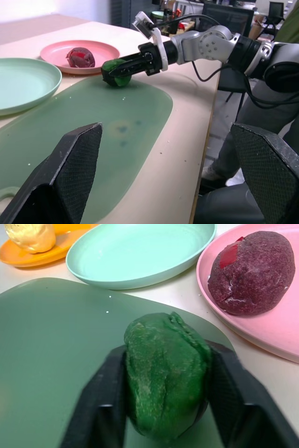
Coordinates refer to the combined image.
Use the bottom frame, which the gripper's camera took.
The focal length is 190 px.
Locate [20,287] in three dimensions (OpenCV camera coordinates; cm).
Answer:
(-18.4, -6.9, 26.2)

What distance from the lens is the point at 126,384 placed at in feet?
0.242

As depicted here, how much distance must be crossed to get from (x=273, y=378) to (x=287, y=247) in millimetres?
87

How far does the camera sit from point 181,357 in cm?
6.9

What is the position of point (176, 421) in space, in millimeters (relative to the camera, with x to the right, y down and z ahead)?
(10, 31, 67)

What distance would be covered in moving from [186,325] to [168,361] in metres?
0.024

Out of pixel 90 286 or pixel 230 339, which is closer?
pixel 230 339

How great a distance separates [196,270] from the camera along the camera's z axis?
16.6cm

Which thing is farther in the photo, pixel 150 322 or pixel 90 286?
pixel 90 286

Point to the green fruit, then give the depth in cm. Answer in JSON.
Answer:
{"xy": [164, 373], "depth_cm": 6.6}

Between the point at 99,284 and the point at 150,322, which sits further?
the point at 99,284

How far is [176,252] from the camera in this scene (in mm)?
225

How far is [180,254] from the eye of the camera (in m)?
0.220

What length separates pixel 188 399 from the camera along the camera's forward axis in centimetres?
6.7

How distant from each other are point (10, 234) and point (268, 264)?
0.353 m

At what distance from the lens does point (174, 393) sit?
66 millimetres

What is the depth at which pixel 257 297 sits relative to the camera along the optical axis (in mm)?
127

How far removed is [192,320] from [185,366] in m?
0.094
